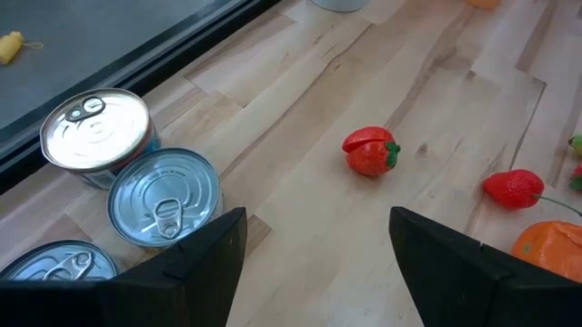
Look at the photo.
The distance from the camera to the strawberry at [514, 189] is 0.258 m.
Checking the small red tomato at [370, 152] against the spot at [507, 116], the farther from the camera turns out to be the spot at [507, 116].
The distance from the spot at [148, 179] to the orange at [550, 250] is 0.310 m.
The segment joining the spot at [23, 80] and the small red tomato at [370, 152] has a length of 0.407 m.
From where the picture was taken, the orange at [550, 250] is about 0.213 m away.
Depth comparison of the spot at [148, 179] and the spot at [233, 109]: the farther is the spot at [233, 109].
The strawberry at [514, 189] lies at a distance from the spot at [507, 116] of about 0.124 m.
